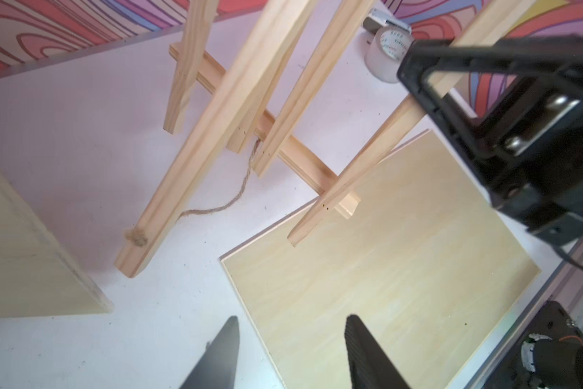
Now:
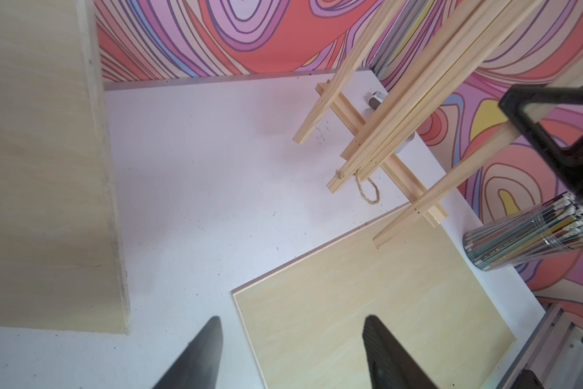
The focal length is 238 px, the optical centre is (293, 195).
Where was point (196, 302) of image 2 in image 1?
[185, 272]
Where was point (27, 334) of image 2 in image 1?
[25, 320]
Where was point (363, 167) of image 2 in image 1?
moved
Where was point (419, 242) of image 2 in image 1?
[427, 180]
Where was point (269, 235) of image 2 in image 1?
[255, 195]
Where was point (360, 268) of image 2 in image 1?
[358, 217]
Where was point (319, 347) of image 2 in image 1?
[317, 302]
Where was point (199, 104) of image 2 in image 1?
[162, 62]
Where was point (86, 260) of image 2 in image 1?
[16, 252]
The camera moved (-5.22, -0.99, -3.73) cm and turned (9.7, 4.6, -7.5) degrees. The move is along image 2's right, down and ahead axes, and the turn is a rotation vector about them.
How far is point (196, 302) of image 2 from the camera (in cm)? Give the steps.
In image 1: (185, 272)
Lens distortion: small, but non-square pixels can throw off triangulation
Depth by eye ≈ 32.0 cm
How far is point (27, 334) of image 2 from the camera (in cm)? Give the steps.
In image 1: (25, 320)
Lens distortion: small, but non-square pixels can throw off triangulation
Depth by eye ≈ 25.8 cm
